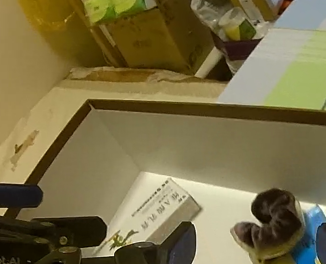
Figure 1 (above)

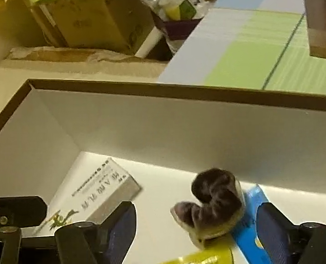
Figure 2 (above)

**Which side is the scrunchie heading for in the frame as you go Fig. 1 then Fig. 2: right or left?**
left

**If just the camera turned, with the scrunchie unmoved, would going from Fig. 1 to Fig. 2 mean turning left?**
no

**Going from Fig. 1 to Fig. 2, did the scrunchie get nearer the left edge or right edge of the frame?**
left edge

